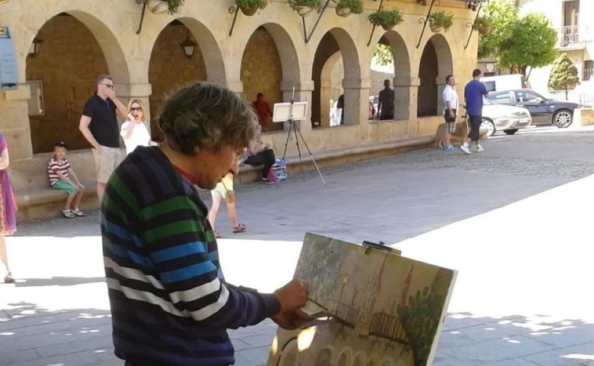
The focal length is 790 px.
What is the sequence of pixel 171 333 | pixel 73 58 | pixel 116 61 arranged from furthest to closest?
pixel 73 58
pixel 116 61
pixel 171 333

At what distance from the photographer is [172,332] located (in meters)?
2.15

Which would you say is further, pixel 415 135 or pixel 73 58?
pixel 415 135

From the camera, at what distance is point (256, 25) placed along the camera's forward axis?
14146 millimetres

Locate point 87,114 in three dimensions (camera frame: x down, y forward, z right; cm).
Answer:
(-83, 961, -253)

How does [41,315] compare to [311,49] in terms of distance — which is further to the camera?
[311,49]

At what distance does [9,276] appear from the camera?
22.9ft

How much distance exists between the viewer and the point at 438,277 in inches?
91.2

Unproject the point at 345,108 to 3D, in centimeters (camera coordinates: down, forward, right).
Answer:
(-163, 1732, 108)

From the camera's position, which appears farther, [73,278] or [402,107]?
[402,107]

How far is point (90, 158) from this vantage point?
37.3 feet

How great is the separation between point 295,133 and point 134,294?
12430mm

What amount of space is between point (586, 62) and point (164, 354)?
43.1 m

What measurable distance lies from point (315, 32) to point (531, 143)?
7.06m

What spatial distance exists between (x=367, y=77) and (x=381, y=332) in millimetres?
14979

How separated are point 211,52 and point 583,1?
1329 inches

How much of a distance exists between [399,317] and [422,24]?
16.9 metres

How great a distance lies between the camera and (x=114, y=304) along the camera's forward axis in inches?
87.3

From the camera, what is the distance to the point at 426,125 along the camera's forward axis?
762 inches

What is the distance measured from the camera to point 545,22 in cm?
3743

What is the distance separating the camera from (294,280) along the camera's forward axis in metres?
2.48

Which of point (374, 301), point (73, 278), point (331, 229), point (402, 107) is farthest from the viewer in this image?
point (402, 107)

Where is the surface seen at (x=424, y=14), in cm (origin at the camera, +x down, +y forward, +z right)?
(-401, 1862, 303)
